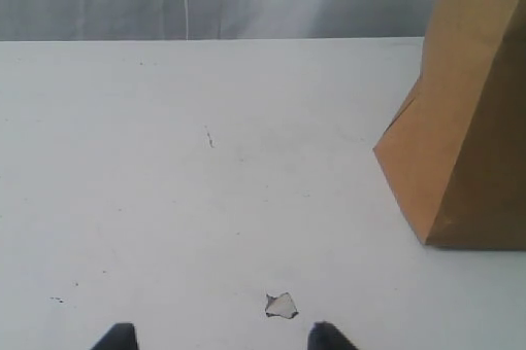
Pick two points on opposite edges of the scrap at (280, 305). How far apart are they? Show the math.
Actual size ≈ 2.0 cm
Opposite edges: (266, 305), (295, 305)
Size in pixels = 295 - 266 = 29 px
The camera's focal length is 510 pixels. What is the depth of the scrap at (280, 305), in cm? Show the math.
Depth = focal length * actual size / size in pixels = 510 * 2.0 / 29 = 35.2 cm
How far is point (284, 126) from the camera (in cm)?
53.6
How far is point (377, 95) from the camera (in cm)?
59.7
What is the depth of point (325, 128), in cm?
53.7
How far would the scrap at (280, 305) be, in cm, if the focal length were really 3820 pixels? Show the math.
Depth = focal length * actual size / size in pixels = 3820 * 2.0 / 29 = 263.4 cm
